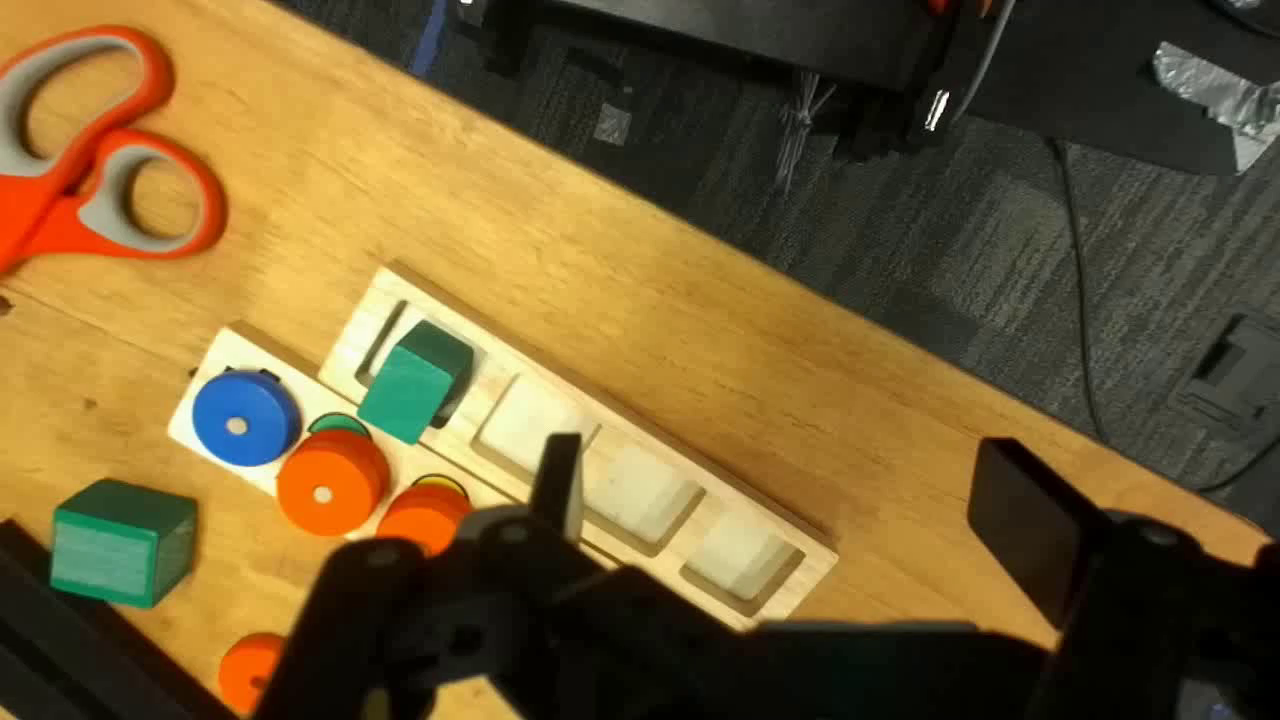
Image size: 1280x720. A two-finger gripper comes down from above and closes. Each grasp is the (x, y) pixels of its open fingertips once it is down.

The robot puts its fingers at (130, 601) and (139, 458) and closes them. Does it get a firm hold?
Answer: Yes

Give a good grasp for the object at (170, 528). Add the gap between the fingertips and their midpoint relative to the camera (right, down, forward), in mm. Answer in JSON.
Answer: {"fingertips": [[114, 610], [162, 450]], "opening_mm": 81, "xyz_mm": [-209, 70, 305]}

